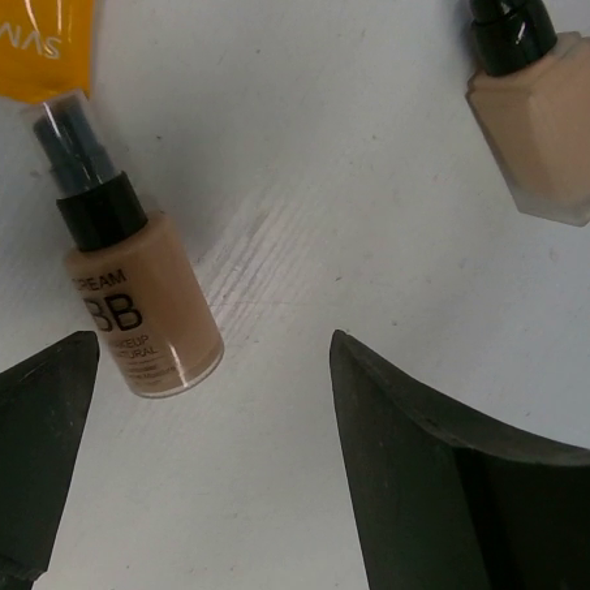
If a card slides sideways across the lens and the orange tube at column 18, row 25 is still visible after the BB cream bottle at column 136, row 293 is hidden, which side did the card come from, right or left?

Right.

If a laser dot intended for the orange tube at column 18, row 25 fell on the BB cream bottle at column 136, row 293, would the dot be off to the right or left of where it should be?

Right.

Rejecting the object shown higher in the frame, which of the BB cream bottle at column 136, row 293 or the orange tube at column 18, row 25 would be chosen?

The BB cream bottle.

